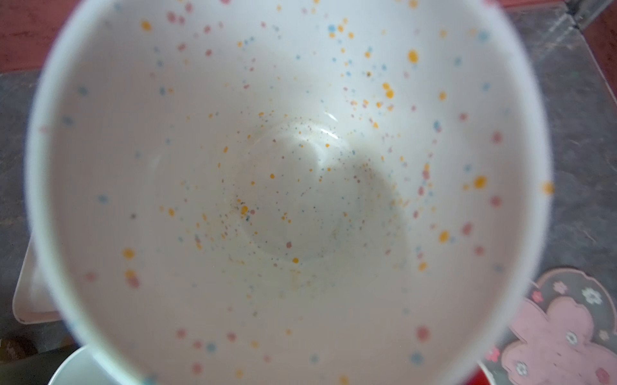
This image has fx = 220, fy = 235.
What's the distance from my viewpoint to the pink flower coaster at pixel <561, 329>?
Close to 21.3cm.
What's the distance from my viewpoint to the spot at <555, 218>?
Close to 24.4cm.
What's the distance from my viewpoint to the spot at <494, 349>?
Close to 21.5cm.
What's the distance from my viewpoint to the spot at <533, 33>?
Close to 32.1cm.
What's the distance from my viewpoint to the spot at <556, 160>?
Close to 26.4cm.
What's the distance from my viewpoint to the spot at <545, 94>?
Close to 29.1cm.
